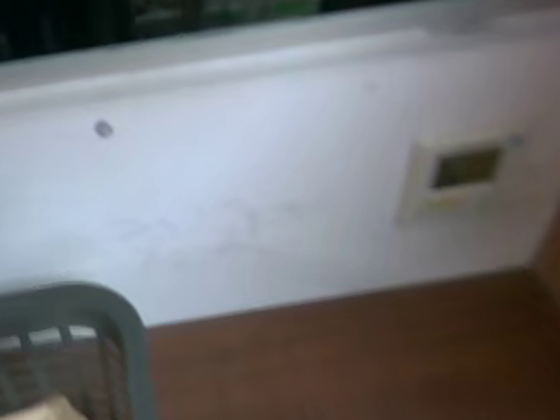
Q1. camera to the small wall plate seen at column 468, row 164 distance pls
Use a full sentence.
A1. The small wall plate seen at column 468, row 164 is at a depth of 70.4 cm.

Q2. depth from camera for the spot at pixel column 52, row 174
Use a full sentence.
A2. The range from the camera to the spot at pixel column 52, row 174 is 57.0 cm.

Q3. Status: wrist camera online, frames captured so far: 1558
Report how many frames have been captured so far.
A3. So far, 1558 frames have been captured.

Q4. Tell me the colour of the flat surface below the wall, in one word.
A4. Brown

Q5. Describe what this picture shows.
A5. A blurry view shows a pale wall with a small screened panel on it, above a brown wooden surface where a grey-green basket is partly visible.

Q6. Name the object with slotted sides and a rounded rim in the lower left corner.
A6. A plastic basket

